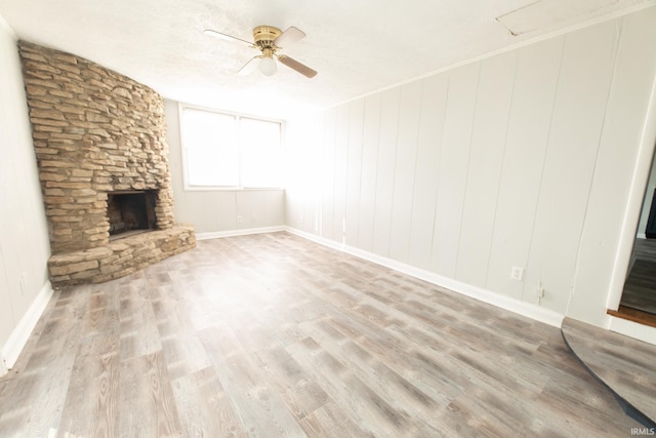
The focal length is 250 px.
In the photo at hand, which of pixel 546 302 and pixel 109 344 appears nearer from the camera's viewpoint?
pixel 109 344

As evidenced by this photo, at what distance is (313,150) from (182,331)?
3.74 m

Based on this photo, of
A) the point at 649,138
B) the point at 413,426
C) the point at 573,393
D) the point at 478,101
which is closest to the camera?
the point at 413,426

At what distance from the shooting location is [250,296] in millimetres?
2600

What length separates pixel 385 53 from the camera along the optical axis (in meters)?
2.45

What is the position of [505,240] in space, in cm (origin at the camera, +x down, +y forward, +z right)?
(21, 244, 175)

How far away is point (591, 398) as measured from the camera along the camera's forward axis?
4.71 ft

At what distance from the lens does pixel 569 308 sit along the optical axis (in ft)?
6.94

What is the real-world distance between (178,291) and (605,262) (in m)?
3.87

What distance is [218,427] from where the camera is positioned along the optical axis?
1.22 meters

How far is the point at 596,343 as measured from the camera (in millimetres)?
1822

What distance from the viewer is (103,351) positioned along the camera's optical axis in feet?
5.69

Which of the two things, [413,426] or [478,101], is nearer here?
[413,426]

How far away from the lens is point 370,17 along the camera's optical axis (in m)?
1.92

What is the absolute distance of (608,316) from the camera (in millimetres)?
1955

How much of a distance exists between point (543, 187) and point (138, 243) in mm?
4565

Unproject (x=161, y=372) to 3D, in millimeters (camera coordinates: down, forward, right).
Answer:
(963, 1553, -1043)

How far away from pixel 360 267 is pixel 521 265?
6.01 ft

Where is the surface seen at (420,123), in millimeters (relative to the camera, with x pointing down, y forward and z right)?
(-1160, 3018, 1129)

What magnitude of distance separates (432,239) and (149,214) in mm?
4383

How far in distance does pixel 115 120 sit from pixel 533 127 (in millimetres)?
4568

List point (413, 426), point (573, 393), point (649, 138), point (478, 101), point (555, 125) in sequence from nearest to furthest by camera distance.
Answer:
1. point (413, 426)
2. point (573, 393)
3. point (649, 138)
4. point (555, 125)
5. point (478, 101)

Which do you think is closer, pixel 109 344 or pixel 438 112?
pixel 109 344
